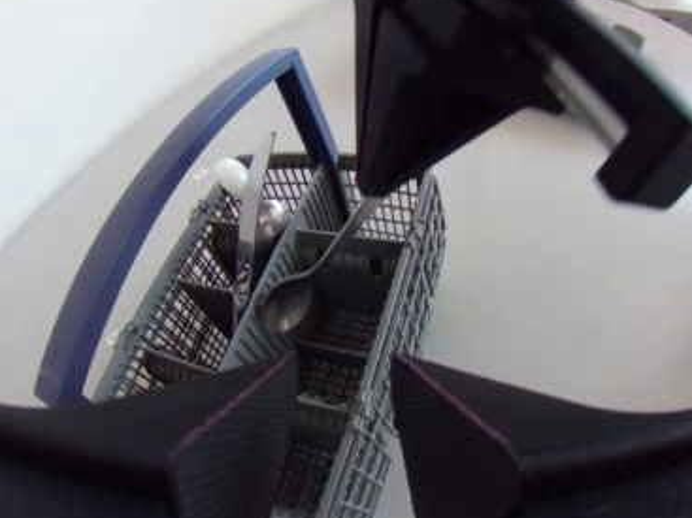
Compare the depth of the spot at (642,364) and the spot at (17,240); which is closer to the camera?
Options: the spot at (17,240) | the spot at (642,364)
the spot at (642,364)
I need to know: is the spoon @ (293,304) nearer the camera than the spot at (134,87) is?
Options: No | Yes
Yes
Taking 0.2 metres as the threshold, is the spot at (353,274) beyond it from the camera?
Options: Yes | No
Yes
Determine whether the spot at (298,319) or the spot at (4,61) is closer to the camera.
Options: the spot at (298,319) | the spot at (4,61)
the spot at (298,319)
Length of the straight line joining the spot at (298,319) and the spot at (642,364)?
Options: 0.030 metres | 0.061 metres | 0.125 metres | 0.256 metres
0.256 metres
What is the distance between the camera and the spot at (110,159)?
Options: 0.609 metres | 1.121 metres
0.609 metres
